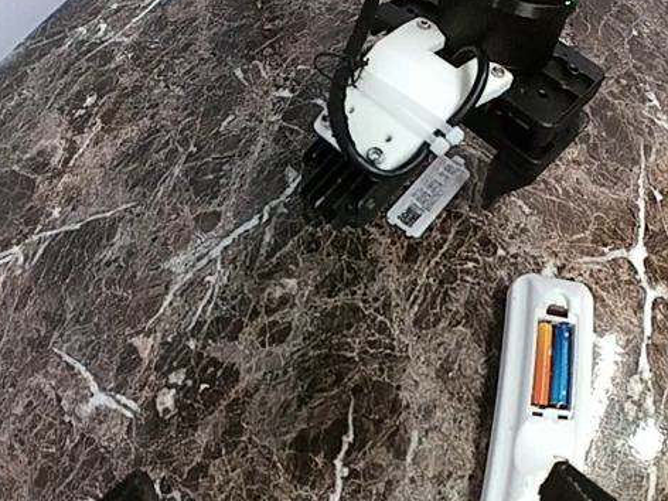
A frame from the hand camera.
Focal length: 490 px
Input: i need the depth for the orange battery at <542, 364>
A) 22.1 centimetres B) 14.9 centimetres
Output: A
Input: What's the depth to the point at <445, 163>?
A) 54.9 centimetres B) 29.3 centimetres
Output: B
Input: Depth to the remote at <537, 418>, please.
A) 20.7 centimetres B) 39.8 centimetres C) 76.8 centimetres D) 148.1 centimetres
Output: A
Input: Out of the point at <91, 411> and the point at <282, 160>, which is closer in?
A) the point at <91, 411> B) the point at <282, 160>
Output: A
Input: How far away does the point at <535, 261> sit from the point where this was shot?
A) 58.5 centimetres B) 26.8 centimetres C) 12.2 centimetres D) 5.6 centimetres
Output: B
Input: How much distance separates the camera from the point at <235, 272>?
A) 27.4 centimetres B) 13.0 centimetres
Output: A
